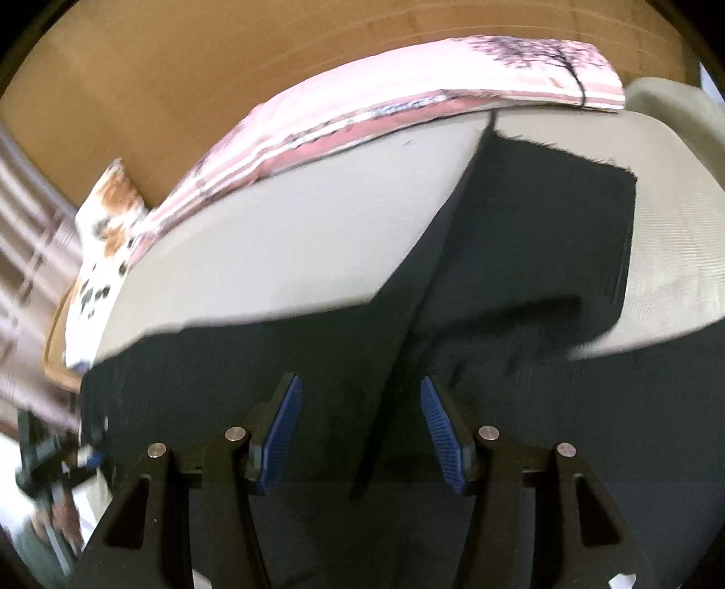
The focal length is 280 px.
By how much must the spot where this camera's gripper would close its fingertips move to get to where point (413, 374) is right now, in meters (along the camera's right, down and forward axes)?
(0.030, 0.003, 0.029)

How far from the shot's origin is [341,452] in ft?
0.483

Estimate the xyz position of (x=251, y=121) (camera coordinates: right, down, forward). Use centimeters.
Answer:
(-15.7, -26.7, 31.7)

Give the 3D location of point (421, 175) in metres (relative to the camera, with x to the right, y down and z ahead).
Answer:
(0.059, -0.127, 0.244)

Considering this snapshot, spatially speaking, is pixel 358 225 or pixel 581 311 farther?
pixel 358 225

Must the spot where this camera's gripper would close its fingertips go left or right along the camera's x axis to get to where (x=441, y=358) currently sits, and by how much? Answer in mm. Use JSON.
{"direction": "right", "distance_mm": 46}

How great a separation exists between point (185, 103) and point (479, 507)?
0.708m

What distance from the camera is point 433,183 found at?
0.231 m

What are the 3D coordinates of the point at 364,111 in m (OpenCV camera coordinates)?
(0.005, -0.228, 0.270)

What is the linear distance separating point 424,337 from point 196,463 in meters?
0.137

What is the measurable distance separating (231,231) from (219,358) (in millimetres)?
198

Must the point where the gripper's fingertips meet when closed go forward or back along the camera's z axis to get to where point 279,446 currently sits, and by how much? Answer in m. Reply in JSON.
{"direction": "back", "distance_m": 0.048}

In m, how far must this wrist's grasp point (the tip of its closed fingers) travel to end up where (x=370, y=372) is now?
0.039

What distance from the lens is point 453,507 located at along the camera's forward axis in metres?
0.112

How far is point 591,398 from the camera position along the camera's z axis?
0.355ft

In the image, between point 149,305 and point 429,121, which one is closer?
point 429,121

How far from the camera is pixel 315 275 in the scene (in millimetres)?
232

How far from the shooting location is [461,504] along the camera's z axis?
0.364ft

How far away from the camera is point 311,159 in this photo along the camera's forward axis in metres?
0.337

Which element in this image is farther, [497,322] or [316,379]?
[316,379]

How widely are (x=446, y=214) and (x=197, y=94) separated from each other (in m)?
0.564

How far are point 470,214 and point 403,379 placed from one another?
134 mm

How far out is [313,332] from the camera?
20.1 centimetres

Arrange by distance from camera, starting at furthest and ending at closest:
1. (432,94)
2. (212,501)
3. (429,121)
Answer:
1. (429,121)
2. (432,94)
3. (212,501)

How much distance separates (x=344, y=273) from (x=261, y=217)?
0.172m

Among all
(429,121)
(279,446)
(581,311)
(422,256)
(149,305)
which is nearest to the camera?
(279,446)

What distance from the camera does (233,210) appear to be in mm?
369
